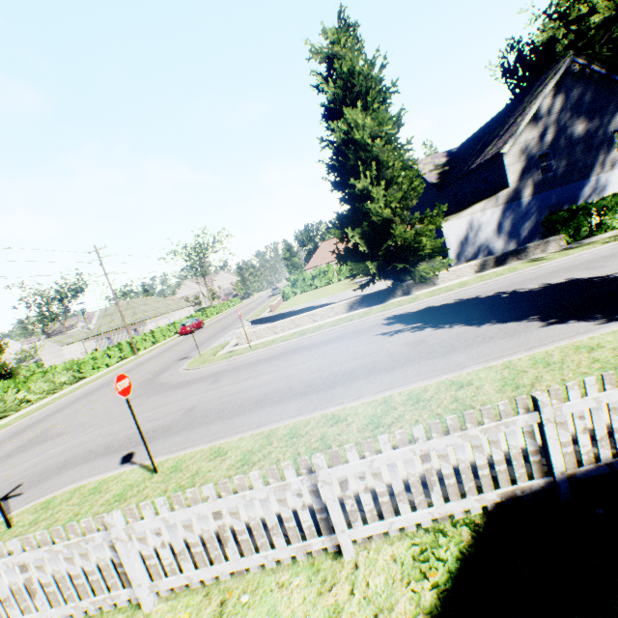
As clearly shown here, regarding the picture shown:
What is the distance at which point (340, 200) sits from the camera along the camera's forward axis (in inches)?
742

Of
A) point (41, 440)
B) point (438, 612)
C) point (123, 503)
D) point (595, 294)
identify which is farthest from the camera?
point (41, 440)

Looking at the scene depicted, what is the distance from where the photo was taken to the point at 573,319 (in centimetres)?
815

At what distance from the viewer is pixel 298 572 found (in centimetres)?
361

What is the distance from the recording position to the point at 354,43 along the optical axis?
17750 millimetres

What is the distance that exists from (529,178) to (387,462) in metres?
24.8

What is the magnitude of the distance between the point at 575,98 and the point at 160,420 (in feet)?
98.8

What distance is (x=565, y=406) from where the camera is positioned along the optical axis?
3342 mm

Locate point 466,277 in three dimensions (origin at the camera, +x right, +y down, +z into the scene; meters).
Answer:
(9.23, -1.83, 18.06)

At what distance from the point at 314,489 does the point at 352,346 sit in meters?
8.52

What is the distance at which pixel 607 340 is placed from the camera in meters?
6.35

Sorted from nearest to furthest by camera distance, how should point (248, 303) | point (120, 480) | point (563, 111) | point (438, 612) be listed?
point (438, 612), point (120, 480), point (563, 111), point (248, 303)

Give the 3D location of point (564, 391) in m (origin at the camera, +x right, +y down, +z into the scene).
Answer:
(4.27, 1.38, 5.17)

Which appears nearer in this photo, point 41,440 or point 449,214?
point 41,440

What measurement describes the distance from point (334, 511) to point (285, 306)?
32749 mm

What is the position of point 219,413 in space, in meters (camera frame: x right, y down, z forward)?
(-2.69, 3.15, 9.30)

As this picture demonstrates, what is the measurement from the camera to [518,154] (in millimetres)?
20750

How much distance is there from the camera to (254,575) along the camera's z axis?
3.73 meters

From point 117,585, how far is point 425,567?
3657 millimetres

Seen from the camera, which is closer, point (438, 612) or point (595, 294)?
point (438, 612)

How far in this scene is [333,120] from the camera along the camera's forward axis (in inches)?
724

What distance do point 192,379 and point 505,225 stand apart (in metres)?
22.2

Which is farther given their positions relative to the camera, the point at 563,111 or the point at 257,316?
the point at 257,316
